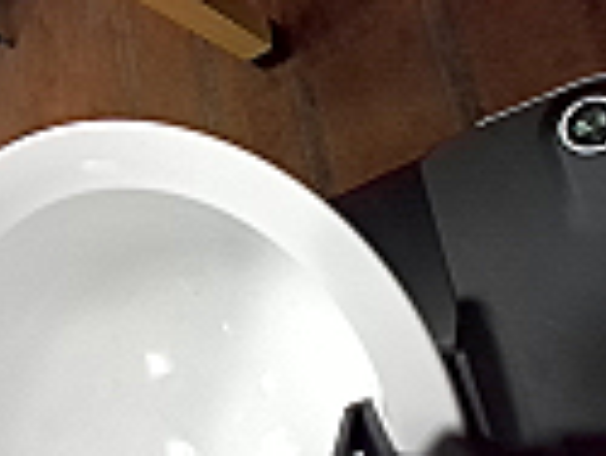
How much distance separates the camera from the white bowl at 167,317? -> 7.3 inches
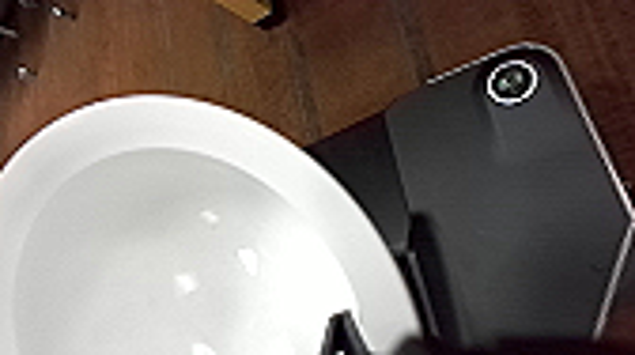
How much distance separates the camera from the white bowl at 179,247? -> 7.2 inches
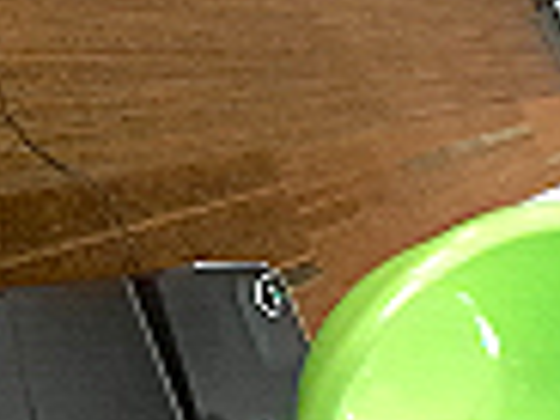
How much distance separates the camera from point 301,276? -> 51.3 inches
